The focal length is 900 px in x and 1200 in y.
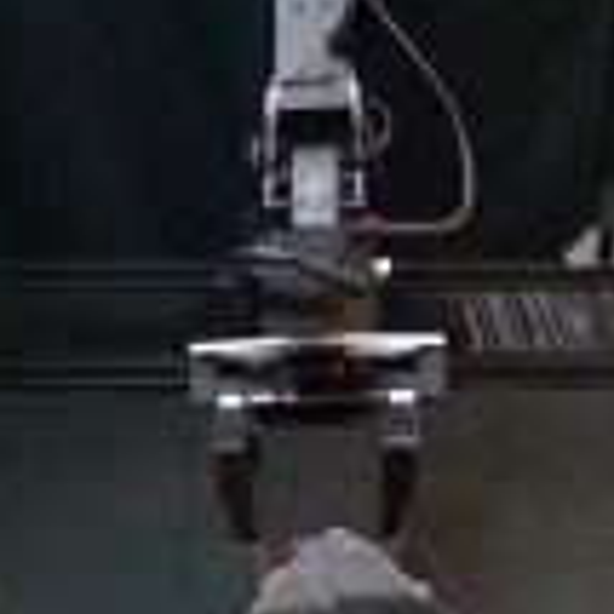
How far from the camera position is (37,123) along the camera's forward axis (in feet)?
3.370

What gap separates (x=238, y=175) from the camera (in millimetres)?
1039

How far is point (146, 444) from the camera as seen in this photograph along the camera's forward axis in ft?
2.551

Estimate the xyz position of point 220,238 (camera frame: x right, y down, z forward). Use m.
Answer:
(-0.101, -0.059, 1.059)

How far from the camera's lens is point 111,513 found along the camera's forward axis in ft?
2.313

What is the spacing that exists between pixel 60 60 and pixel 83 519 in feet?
1.505

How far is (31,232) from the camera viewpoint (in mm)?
1064

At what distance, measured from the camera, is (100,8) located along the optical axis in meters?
0.992

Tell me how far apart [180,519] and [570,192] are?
1.910ft

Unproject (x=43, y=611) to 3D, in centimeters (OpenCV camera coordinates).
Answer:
(-18.6, 16.1, 62.1)

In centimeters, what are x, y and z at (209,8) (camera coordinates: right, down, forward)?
(-10.6, -24.0, 98.7)

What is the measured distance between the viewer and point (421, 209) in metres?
1.063

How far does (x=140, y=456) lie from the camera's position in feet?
2.511

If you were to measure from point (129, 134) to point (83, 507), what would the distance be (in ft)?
1.358

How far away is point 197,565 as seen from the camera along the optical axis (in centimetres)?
64.9
